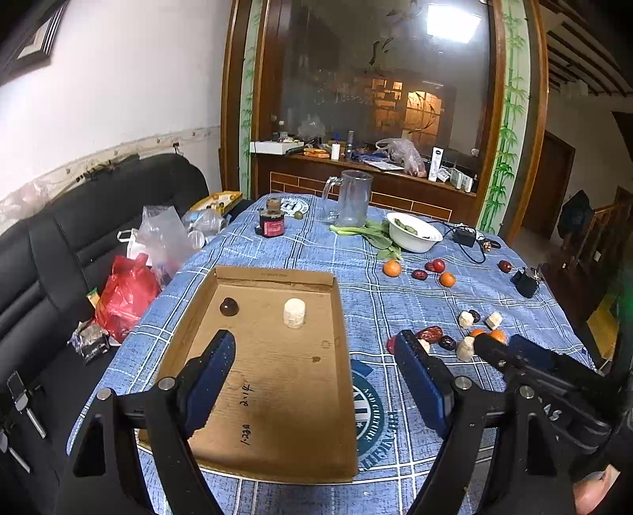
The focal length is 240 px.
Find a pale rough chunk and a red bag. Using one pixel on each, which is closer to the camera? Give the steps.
Pale rough chunk: at (295, 306), depth ~ 32.9 cm
Red bag: at (130, 290), depth ~ 56.2 cm
Compare the depths: 32.9 < 56.2
Closer to the camera: pale rough chunk
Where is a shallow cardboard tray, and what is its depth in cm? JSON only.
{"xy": [280, 421], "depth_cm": 21.8}
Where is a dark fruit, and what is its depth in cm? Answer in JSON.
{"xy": [447, 342], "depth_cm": 31.3}
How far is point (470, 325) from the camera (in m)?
0.350
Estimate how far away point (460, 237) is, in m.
0.630
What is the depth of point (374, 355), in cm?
30.8
